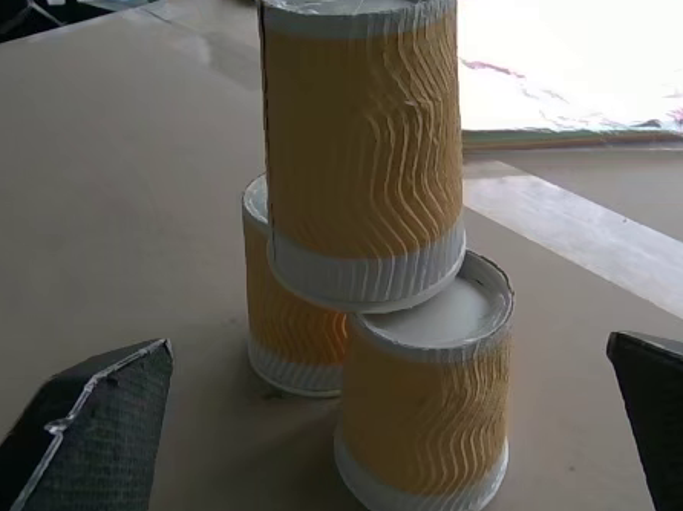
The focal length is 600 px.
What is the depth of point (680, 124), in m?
0.411
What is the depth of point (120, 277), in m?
0.340
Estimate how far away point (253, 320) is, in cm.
27.0
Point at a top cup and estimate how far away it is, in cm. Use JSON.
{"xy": [359, 29], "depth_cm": 14.2}
